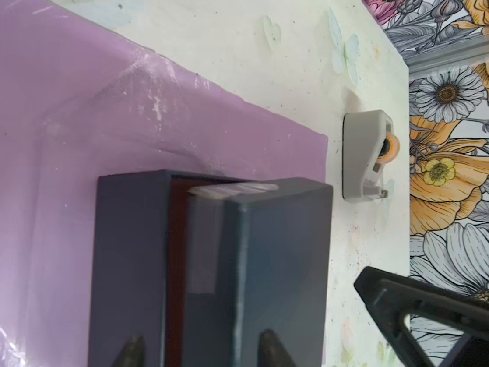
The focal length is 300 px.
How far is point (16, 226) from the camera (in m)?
0.15
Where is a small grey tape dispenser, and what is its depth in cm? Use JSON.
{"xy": [364, 157], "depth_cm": 40.1}
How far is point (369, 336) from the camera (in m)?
0.46
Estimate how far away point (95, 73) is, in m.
0.19
